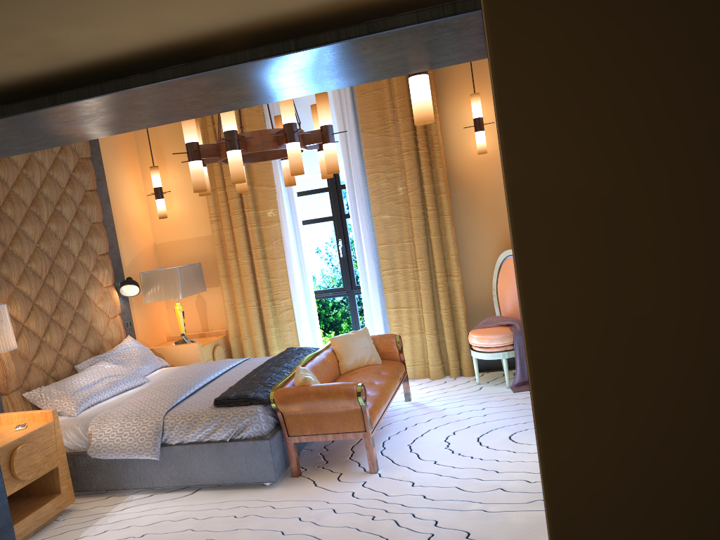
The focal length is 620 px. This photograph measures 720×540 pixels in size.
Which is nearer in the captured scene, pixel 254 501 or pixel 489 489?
pixel 489 489

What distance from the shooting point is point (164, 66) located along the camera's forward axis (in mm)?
2023

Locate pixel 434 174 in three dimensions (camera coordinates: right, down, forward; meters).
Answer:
(0.69, -1.01, 5.77)

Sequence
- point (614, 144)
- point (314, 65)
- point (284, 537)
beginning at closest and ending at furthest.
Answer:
1. point (614, 144)
2. point (314, 65)
3. point (284, 537)

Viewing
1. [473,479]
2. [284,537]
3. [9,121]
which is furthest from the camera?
[473,479]

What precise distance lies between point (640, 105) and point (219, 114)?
3.66m

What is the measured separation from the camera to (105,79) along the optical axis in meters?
2.07

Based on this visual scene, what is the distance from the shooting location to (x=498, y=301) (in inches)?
228

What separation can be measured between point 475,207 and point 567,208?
4.82 m

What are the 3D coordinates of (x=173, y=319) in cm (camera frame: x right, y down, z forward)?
(-202, 39, 675)

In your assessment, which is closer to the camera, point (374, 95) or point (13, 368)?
point (13, 368)

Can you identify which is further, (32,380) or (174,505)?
(32,380)

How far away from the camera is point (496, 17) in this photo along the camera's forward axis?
3.68 ft

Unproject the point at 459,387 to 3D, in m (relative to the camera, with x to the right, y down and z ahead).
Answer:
(0.89, 0.93, 5.58)

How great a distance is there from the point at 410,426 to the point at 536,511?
1.64 m

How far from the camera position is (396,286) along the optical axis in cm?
601

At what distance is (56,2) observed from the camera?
4.62ft

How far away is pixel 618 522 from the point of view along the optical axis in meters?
1.19

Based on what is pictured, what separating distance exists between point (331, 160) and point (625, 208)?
125 inches

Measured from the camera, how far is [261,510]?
3696 millimetres

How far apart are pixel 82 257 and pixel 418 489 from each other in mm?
3565

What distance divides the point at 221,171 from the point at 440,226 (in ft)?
7.34

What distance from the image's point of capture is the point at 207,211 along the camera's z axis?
6.49 m
